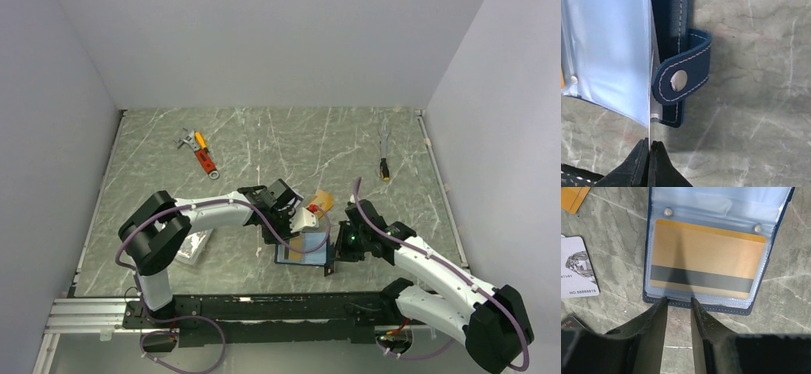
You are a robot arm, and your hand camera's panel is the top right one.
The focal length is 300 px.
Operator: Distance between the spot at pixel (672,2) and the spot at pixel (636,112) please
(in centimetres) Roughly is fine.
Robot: 7 cm.
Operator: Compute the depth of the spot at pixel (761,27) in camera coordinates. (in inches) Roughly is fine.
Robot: 6 in.
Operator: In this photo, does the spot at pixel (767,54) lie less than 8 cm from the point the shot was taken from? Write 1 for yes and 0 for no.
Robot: 0
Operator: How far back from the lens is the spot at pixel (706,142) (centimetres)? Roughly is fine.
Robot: 19 cm.
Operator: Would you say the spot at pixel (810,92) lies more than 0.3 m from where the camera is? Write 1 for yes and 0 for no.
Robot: 0
